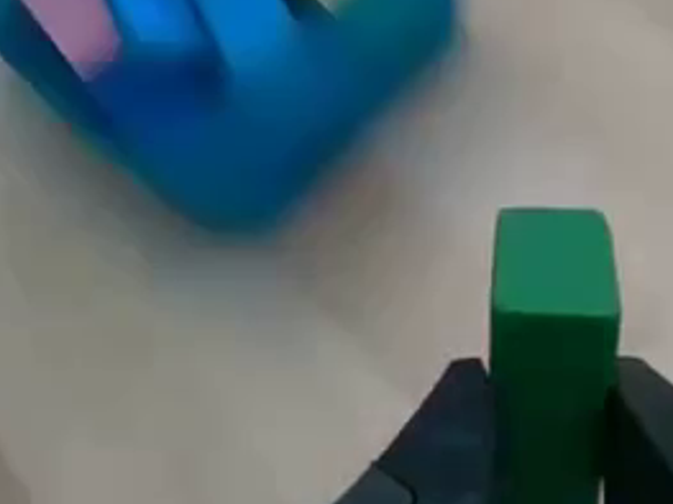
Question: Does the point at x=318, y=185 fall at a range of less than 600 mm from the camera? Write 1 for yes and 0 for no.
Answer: 1

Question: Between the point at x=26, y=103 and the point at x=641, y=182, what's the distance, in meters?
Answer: My estimate is 0.223 m.

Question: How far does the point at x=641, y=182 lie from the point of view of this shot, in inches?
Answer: Close to 9.0 in.

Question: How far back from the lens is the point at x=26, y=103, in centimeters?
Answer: 32.5 cm from the camera.

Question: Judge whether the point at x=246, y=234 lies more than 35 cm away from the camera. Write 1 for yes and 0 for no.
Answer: 0

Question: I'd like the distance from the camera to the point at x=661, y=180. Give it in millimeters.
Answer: It's 226 mm away.

